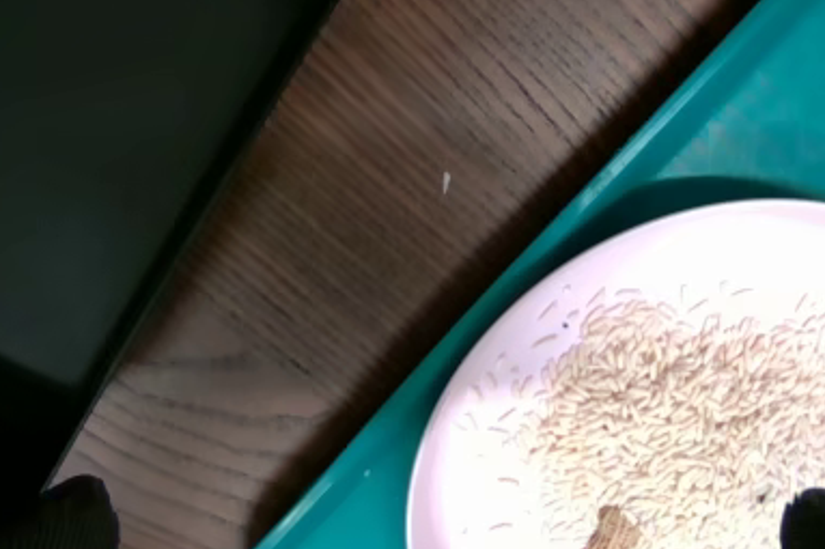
Input: I need the approach-axis distance from the fingertips to the black tray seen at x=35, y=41. In millimetres, please. No need to be exact.
Output: 108
Input: I need the approach-axis distance from the fingertips to the bowl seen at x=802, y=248. In millimetres, please. No need to be exact.
Output: 102
Input: For the fingers to point straight at the black tray, how much horizontal and vertical travel is needed (millimetres)? No need to be exact. Positive means right and up.
Output: [-103, +47]
Input: Give the horizontal offset in the image from the fingertips to the bowl. In millimetres, please. No need to be exact. Use signs: + is right.
Output: +95
